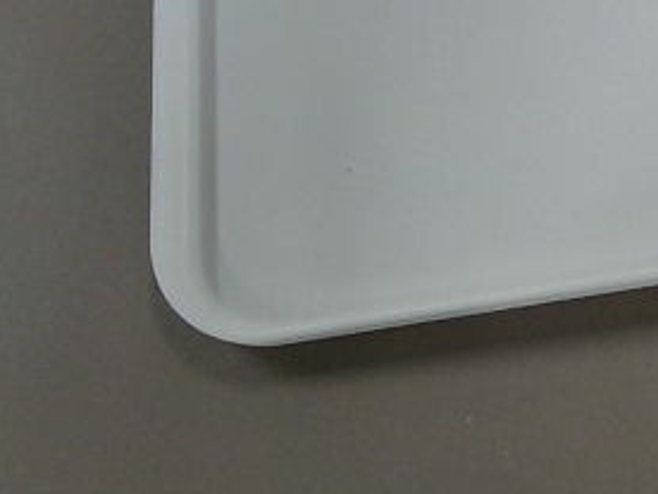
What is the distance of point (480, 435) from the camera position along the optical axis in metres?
0.28

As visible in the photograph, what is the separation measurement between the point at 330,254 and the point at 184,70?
78 millimetres

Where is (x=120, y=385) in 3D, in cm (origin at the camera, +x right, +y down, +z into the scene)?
(-5.8, 3.9, 31.8)

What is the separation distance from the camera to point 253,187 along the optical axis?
32.6 cm

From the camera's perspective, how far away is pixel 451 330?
0.29m

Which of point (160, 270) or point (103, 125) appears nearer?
point (160, 270)

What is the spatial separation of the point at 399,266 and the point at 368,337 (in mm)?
21

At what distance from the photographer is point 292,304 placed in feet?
1.01

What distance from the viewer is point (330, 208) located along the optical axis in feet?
1.04

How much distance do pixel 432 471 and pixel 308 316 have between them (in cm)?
5.5

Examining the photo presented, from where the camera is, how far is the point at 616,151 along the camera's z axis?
293mm

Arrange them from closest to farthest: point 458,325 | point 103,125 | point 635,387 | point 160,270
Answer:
point 635,387 → point 458,325 → point 160,270 → point 103,125

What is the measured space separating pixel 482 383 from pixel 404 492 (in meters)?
0.04

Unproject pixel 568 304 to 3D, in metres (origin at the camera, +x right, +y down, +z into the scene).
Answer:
(0.063, 0.015, 0.284)

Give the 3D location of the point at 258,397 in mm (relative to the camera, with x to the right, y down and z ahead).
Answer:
(-19, 41, 303)

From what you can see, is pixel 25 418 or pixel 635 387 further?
pixel 25 418

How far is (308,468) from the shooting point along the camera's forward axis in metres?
0.29

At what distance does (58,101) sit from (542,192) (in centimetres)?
15.9

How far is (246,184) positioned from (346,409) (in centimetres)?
7.5

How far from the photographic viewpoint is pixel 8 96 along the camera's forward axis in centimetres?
36.8

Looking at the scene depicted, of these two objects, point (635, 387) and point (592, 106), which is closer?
point (635, 387)

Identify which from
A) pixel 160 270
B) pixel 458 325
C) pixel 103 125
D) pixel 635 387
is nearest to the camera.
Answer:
pixel 635 387

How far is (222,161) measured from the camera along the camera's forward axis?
33.3cm
